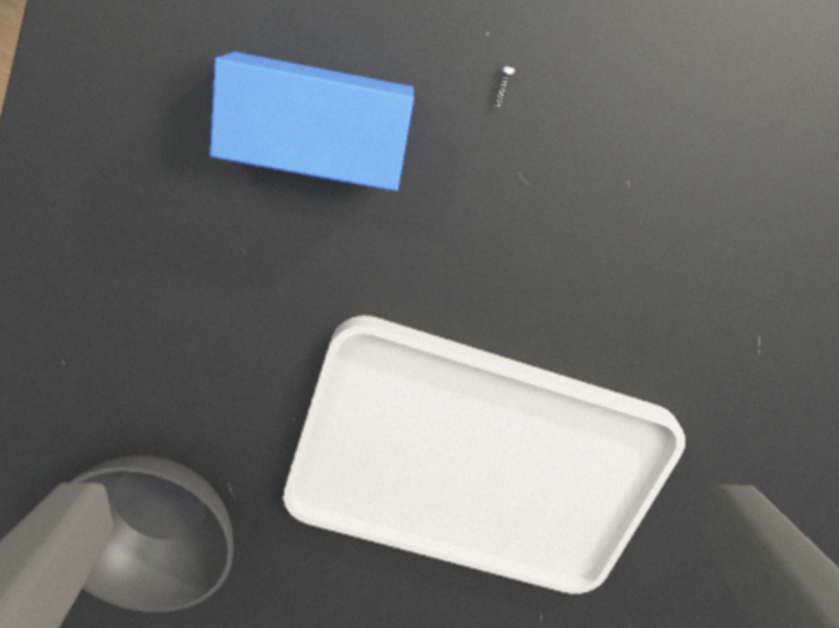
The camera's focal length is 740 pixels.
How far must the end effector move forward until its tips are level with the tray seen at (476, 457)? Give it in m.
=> Approximately 0.344m.
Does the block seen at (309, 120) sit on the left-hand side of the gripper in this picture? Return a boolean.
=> true
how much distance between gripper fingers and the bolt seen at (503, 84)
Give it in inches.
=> It measures 13.4in.
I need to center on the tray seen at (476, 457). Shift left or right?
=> Right!
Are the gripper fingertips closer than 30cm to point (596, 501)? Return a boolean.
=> false
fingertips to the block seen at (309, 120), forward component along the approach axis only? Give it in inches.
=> About 11.5in, forward only.
